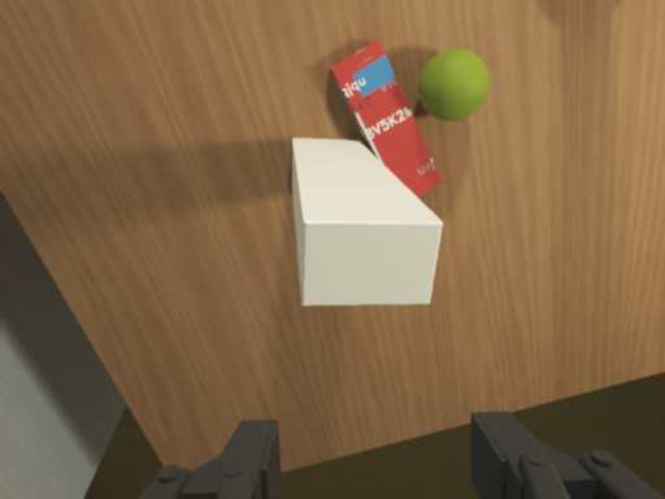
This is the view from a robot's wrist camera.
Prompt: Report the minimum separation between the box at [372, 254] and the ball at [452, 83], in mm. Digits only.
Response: 60

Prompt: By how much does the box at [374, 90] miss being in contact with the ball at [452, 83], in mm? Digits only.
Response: 10

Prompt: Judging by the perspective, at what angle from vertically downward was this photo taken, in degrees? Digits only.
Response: 24

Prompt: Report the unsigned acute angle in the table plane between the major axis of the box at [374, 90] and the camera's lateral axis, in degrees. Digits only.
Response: 61

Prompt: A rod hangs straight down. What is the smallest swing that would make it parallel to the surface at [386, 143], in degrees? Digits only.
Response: 90

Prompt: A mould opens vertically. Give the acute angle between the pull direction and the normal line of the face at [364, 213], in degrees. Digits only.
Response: 90

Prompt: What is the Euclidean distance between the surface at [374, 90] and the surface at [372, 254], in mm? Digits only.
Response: 218

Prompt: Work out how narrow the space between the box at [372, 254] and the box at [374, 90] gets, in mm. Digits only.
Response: 6

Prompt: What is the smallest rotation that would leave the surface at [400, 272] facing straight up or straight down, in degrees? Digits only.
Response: 0

